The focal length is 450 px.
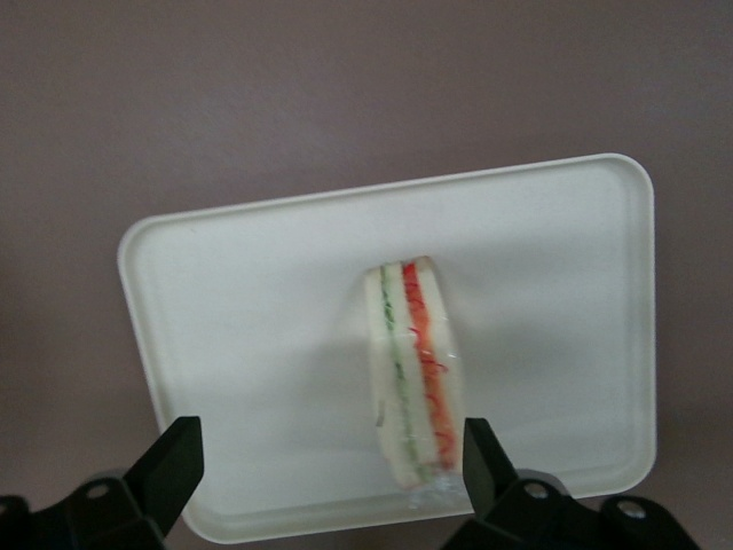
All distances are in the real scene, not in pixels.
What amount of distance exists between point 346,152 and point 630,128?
0.654 feet

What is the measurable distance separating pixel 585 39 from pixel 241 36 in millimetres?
232

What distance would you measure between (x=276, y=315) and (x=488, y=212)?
0.17 metres

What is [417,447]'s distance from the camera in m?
0.28

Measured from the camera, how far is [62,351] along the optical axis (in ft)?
1.11

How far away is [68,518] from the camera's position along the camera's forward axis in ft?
0.32

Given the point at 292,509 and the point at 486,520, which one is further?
the point at 292,509

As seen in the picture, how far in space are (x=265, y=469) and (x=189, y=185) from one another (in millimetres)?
228

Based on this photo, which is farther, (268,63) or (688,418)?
(688,418)

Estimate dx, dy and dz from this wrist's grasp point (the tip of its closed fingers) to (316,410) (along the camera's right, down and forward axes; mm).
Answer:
(-29, 49, 183)

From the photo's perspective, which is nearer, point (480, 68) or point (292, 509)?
point (480, 68)

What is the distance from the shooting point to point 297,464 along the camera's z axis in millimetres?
355

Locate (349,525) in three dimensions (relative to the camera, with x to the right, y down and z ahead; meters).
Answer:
(-0.016, 0.201, 0.364)

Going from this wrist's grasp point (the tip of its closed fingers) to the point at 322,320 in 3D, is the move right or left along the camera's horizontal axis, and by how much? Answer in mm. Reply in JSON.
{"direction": "left", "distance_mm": 23}

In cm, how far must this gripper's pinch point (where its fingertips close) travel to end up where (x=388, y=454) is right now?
13.6

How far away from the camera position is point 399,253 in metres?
0.32

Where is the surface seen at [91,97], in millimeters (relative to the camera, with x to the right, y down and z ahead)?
(-191, -125, 302)

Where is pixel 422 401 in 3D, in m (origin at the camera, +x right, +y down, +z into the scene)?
(0.032, 0.075, 0.275)

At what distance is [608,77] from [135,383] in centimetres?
41.1

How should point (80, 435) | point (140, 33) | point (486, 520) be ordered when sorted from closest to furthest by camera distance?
1. point (486, 520)
2. point (140, 33)
3. point (80, 435)

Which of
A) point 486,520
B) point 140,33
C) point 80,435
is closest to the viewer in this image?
point 486,520

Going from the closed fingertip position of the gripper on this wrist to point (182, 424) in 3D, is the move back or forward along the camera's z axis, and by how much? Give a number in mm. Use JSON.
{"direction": "back", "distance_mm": 25}

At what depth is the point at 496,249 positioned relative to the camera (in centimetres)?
32.3

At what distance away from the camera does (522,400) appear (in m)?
0.35

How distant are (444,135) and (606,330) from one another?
190mm

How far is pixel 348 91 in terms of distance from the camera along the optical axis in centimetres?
30.3

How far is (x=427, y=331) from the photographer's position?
0.916ft
